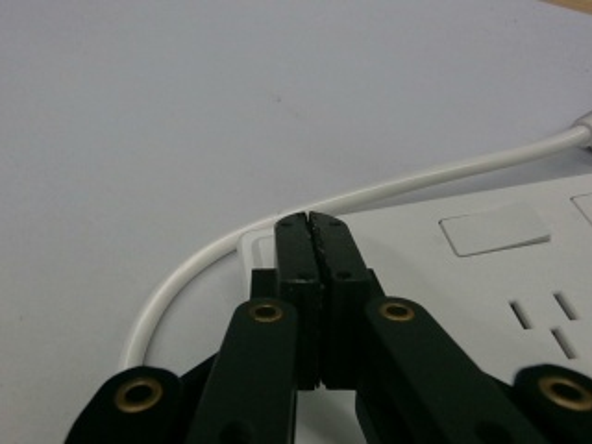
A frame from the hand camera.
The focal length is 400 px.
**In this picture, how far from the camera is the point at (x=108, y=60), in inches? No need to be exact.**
9 inches.

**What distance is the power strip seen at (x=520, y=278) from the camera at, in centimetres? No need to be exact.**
11 centimetres.

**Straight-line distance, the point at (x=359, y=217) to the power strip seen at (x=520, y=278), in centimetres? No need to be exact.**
5 centimetres.

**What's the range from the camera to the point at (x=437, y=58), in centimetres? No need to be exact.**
22 centimetres.

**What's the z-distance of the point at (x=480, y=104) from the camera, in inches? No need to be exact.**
8 inches.

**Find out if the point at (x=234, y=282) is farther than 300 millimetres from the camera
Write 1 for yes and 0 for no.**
0

